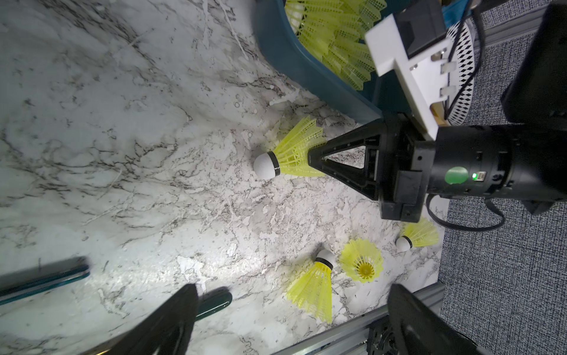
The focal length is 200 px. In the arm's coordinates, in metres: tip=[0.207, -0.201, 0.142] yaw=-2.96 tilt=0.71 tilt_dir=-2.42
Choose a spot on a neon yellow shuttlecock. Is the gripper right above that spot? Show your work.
Neon yellow shuttlecock: at (361, 259)
Where the gripper would land: (211, 220)
Offset right in the picture: about 0.222 m
Offset up in the picture: about -0.098 m
Picture right, in the arm's axes = (cos(yaw), sin(yaw)) = (cos(-2.96), sin(-2.96)) = (-0.984, -0.181)
Picture up, in the arm's axes = (-sin(yaw), cos(yaw)) = (0.181, -0.984)
Move = offset right * picture right + offset up * picture up = 0.222 * (-0.984, -0.181) + (-0.098) * (0.181, -0.984) = (-0.236, 0.056) m
Target = tip + move = (0.207, -0.201) + (-0.236, 0.056) = (-0.029, -0.145) m
Distance to move = sqrt((-0.236)^2 + 0.056^2) = 0.243 m
Lined up (within 0.02 m)? 0.243 >= 0.02, so no
